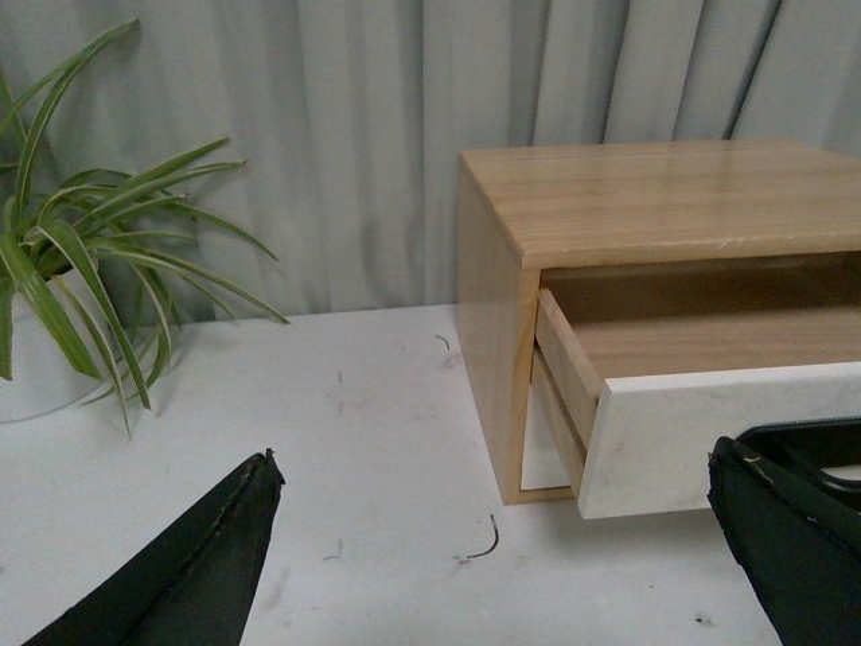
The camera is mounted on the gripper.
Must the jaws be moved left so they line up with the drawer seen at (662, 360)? nope
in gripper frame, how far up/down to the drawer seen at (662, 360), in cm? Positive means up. -13.2
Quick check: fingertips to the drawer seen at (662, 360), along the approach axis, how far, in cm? 23.2
